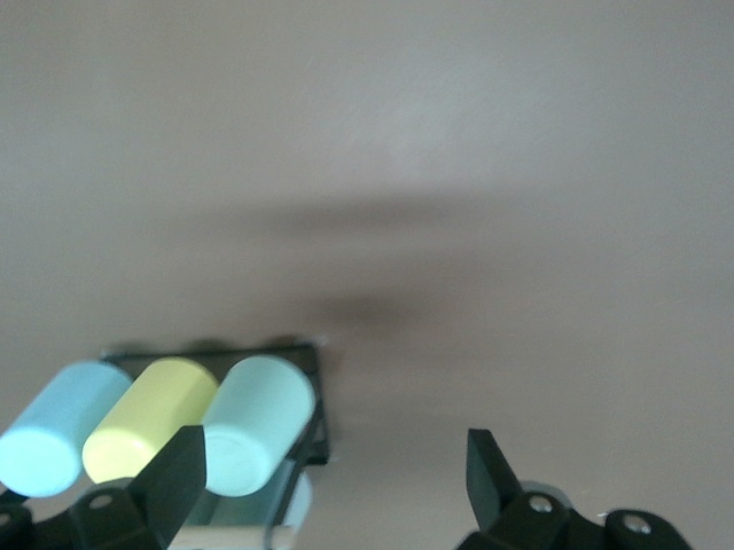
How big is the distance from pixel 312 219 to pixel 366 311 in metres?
0.102

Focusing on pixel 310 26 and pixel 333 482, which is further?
pixel 333 482

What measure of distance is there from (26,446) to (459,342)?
355 millimetres

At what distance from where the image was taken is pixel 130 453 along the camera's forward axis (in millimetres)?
297

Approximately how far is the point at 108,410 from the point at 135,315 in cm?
12.3

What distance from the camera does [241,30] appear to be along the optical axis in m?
0.376

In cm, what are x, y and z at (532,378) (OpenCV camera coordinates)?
(16.0, 10.0, 43.6)

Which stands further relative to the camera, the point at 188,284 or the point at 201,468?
the point at 188,284

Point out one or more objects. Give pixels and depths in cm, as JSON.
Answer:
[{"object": "green cup", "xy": [260, 425], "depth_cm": 30.6}, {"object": "yellow cup", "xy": [150, 418], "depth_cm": 31.1}, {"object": "blue cup", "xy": [61, 427], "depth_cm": 31.7}]

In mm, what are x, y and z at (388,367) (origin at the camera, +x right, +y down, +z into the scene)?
(18, 90, 444)

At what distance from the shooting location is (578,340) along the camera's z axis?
42.3cm

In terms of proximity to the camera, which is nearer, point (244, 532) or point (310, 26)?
point (244, 532)

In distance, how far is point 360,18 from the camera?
0.367 m

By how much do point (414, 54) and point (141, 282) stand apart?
0.336m

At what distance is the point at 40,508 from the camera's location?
20.53 inches

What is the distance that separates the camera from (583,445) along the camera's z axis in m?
0.450

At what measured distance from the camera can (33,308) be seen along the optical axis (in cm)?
45.8

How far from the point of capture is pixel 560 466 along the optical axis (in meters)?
0.458
